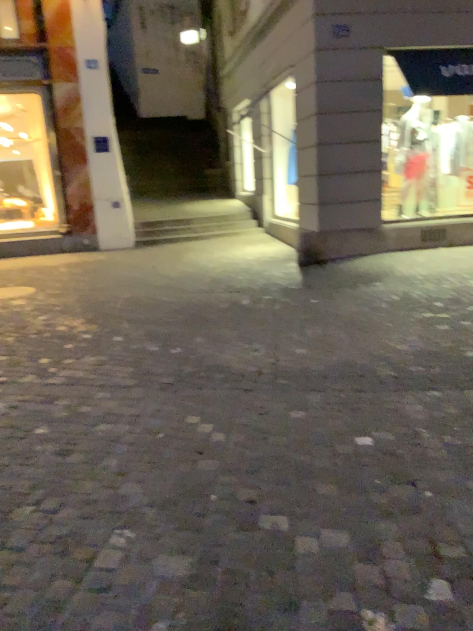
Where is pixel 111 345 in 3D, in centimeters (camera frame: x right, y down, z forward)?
(-100, 29, 424)

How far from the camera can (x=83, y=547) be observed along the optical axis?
1870mm

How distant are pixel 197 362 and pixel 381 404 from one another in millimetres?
1380

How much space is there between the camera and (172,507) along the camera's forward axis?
207 centimetres

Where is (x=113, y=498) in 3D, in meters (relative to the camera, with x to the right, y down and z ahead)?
(-0.50, 0.77, 2.16)

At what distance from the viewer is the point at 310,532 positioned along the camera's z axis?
6.22 feet

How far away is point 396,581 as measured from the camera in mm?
1653

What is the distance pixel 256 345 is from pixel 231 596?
2517 millimetres

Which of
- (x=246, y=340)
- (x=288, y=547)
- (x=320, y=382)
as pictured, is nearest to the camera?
(x=288, y=547)

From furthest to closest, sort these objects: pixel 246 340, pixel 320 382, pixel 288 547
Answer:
pixel 246 340 → pixel 320 382 → pixel 288 547

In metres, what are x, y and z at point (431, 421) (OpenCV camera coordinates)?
(1.00, 0.58, 2.70)

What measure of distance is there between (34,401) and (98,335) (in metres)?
1.34

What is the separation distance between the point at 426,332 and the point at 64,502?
298cm

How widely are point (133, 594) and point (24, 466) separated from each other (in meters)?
1.07

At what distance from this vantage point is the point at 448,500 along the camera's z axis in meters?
2.05

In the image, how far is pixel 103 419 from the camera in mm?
2928

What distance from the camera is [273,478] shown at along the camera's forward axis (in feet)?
7.40

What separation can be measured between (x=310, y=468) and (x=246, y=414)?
658mm

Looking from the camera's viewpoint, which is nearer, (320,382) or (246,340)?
(320,382)

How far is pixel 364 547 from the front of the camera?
1811 mm

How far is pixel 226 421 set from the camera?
283 cm

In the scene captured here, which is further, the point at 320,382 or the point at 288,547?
the point at 320,382
